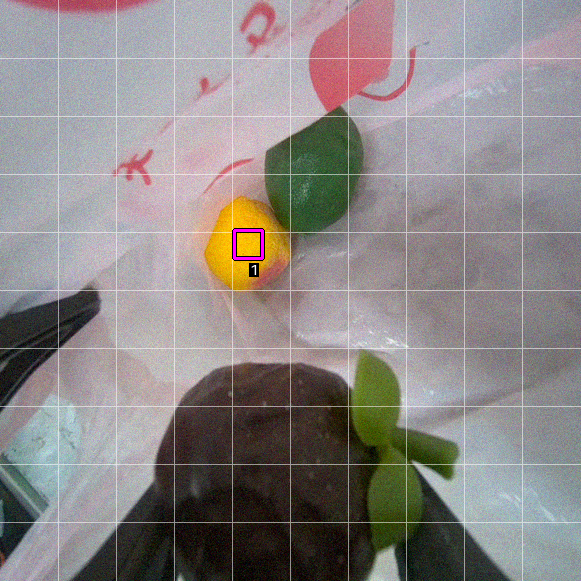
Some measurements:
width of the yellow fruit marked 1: 56 millimeters
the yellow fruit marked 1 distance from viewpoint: 216 millimeters
